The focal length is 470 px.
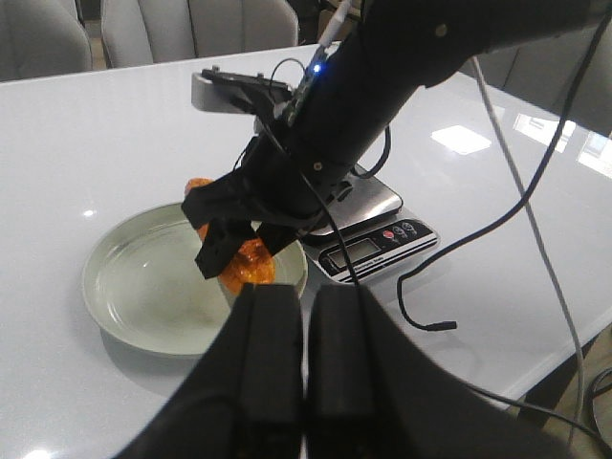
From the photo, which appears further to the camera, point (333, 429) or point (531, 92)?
point (531, 92)

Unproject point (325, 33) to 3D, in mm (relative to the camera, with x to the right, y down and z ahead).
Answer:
(13, -116, 314)

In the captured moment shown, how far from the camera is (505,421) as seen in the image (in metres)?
0.063

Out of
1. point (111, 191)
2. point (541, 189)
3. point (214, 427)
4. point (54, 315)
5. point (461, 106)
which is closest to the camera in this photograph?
point (214, 427)

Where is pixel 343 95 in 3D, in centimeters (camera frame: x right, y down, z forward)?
(2.2, -6.8, 28.4)

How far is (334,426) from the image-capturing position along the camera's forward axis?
75 mm

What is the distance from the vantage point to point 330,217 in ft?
1.110

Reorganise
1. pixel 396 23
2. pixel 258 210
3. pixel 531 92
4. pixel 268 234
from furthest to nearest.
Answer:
pixel 531 92 > pixel 268 234 > pixel 258 210 > pixel 396 23

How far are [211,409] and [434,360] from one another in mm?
374

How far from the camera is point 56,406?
1.121 ft

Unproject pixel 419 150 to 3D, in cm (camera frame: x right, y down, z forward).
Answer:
(17.0, -8.7, 70.8)

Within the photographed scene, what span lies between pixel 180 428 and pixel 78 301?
1.316ft

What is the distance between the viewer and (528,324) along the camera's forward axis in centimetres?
45.0

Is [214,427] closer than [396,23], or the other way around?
[214,427]

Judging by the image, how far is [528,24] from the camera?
23.5cm

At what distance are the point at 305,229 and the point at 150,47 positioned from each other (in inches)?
36.26

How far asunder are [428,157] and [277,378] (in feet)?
2.141

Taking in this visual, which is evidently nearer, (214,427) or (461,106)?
(214,427)

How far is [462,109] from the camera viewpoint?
0.848m

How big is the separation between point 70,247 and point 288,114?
29.3cm

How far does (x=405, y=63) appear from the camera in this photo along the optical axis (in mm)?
260

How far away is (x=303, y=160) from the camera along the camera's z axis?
31.1 cm

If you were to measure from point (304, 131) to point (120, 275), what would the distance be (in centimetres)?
23.7
